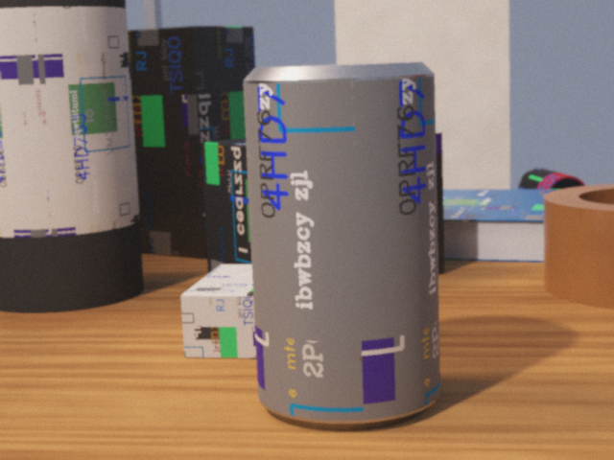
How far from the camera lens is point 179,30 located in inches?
25.82

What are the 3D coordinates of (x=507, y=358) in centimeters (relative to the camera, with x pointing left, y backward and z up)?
(-8.2, -43.0, -5.3)

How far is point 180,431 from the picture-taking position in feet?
1.179

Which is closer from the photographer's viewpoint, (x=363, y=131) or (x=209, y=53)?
(x=363, y=131)

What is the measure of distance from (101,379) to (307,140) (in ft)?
0.493

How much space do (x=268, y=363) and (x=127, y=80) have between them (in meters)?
0.250

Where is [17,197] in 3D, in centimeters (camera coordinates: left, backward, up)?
(14.7, -53.4, 1.6)

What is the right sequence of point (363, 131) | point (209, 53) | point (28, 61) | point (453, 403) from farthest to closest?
1. point (209, 53)
2. point (28, 61)
3. point (453, 403)
4. point (363, 131)

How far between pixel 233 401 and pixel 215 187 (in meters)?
0.200

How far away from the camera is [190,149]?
66.6 cm

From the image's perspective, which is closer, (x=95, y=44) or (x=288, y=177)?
(x=288, y=177)

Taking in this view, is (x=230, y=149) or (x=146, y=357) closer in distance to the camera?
(x=146, y=357)

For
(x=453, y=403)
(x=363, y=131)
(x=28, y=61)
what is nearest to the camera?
(x=363, y=131)

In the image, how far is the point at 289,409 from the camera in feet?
1.169

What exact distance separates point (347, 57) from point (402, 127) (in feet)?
4.448

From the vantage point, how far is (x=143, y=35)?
26.49 inches

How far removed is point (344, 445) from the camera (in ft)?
1.119

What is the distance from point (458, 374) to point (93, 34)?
260 mm

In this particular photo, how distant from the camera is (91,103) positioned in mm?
536

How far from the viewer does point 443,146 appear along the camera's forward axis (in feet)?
5.497

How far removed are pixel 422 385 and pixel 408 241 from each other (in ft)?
0.168

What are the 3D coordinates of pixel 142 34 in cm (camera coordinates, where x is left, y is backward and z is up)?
(10.6, -67.3, 12.5)

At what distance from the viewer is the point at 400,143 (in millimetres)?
340
